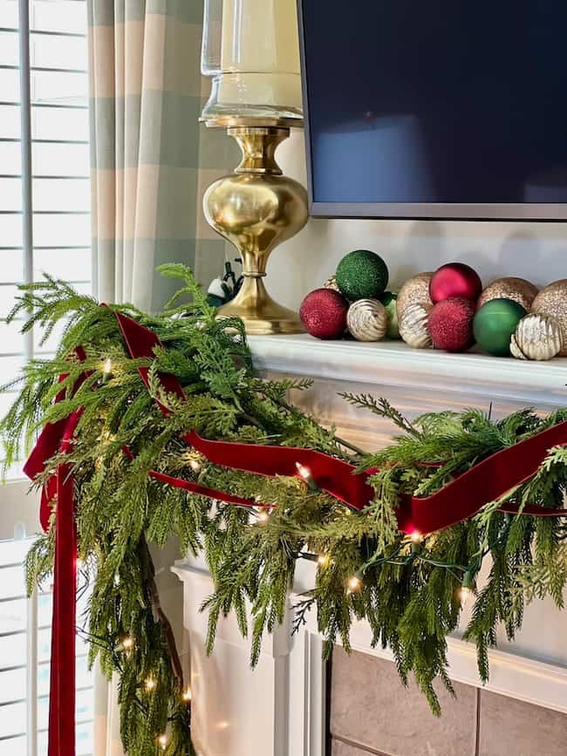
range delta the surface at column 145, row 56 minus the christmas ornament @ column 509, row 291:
0.53 meters
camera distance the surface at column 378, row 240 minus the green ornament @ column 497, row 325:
0.42 meters
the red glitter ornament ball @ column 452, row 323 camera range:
2.11 meters
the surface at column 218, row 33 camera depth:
2.46 meters
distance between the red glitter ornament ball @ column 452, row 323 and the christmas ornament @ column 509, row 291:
0.09 meters
